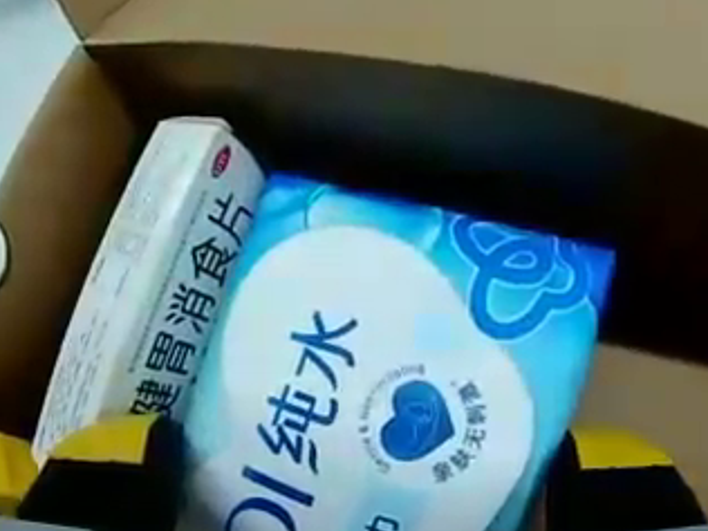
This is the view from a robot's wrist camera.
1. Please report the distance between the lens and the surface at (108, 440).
about 86 mm
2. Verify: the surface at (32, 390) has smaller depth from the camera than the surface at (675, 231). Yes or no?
no
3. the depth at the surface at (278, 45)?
about 92 mm
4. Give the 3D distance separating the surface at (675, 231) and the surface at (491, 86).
about 57 mm
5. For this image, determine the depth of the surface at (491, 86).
about 80 mm
